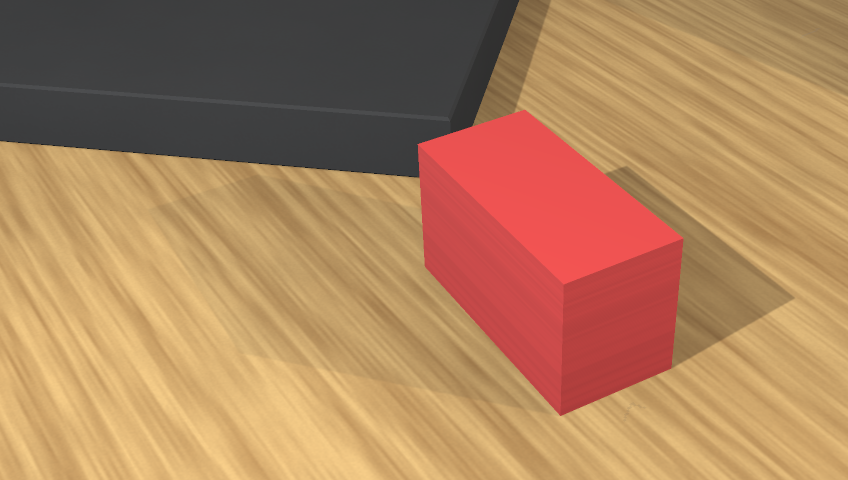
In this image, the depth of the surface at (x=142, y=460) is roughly 0.272 m.
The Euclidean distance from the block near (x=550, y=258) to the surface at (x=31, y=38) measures 0.208 m.
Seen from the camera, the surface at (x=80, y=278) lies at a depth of 0.325 m.
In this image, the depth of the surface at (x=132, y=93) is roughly 0.361 m.
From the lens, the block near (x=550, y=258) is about 0.262 m away.
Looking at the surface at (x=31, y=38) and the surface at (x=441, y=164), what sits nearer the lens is the surface at (x=441, y=164).
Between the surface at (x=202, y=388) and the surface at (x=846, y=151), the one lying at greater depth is the surface at (x=846, y=151).
